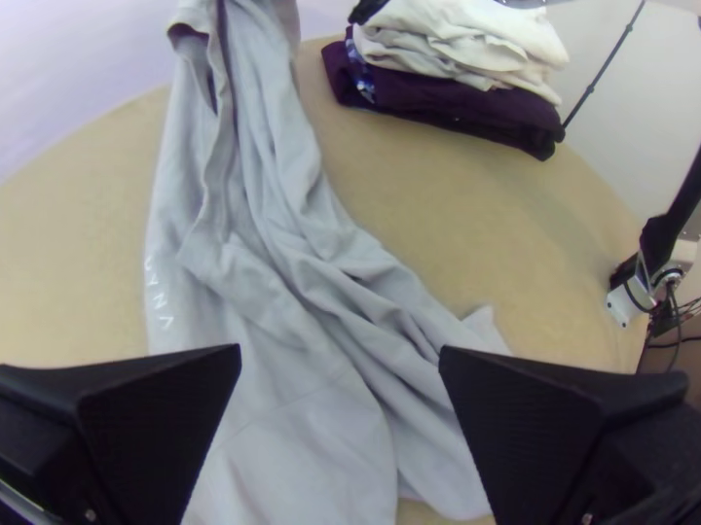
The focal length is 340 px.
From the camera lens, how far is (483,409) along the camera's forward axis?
0.261 feet

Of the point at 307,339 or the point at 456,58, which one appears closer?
the point at 307,339

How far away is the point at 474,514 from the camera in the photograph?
8.00 inches

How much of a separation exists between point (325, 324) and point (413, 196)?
0.183 metres

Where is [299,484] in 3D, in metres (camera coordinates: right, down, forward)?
(-0.036, 0.162, 0.204)

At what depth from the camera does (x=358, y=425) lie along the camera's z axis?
0.763ft

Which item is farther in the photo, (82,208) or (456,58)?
(456,58)

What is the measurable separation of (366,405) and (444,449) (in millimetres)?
74

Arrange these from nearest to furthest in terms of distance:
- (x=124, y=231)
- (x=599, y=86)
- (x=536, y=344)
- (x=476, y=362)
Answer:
(x=476, y=362), (x=124, y=231), (x=536, y=344), (x=599, y=86)

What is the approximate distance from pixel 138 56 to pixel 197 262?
450 mm

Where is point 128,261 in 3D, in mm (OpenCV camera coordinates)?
(-203, -2, 259)

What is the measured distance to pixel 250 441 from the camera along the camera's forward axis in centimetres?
21.3

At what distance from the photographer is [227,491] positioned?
0.189 metres

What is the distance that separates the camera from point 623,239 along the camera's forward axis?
443mm

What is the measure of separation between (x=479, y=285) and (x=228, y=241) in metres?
0.243

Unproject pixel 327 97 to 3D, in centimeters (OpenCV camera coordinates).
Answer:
(-3.1, -23.3, 43.3)

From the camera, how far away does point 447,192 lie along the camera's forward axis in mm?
381

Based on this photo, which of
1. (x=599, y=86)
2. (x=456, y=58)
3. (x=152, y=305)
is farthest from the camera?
(x=599, y=86)

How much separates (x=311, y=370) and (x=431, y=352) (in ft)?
0.326

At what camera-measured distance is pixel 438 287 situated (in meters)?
0.312

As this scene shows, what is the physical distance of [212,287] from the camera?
0.250 metres

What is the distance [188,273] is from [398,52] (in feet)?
1.152
